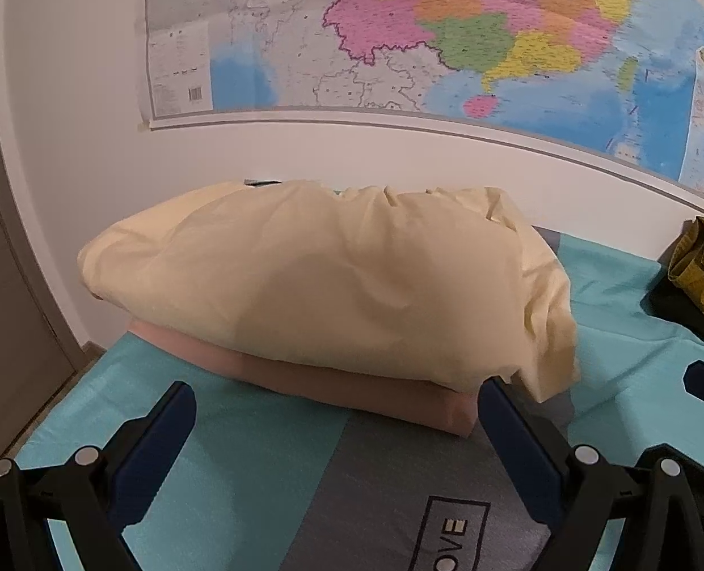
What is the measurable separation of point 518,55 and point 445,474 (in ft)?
1.288

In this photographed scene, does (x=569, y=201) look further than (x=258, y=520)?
Yes

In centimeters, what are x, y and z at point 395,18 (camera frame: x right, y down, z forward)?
(5.2, -29.1, 30.2)

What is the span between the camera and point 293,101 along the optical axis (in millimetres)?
392

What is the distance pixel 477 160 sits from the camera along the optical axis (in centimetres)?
36.9

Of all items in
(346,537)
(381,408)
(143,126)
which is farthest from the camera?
(143,126)

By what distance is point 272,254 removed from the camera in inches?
9.44

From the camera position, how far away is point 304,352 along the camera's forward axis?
8.10 inches

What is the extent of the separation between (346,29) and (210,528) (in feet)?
1.540

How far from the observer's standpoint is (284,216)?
0.894 ft

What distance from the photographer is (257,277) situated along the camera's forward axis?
0.227 meters

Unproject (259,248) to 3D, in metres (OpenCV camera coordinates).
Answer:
(-0.067, -0.026, 0.247)

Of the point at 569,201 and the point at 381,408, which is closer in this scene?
the point at 381,408

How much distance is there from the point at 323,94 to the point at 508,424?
402 mm

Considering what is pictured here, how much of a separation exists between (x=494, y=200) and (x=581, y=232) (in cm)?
14.7

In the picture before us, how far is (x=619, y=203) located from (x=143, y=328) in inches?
21.03

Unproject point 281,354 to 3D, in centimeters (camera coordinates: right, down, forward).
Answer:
(-4.3, 4.2, 21.0)

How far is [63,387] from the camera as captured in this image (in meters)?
0.964

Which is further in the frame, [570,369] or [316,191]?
[316,191]

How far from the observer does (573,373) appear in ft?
0.649

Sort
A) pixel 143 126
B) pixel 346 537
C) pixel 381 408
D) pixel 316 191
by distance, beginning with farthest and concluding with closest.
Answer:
1. pixel 143 126
2. pixel 316 191
3. pixel 381 408
4. pixel 346 537

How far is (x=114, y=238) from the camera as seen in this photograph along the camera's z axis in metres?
0.335

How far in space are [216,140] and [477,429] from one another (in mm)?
476
